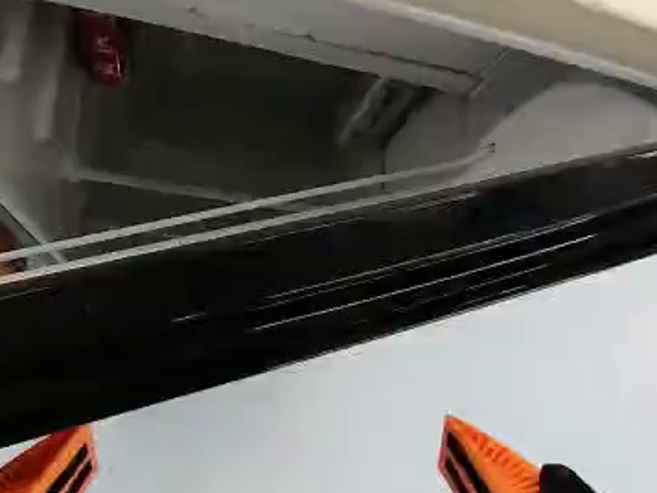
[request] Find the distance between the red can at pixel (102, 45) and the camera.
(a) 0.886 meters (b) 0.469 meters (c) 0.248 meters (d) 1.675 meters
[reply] (b) 0.469 meters
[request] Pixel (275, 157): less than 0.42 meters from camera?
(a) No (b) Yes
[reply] (a) No
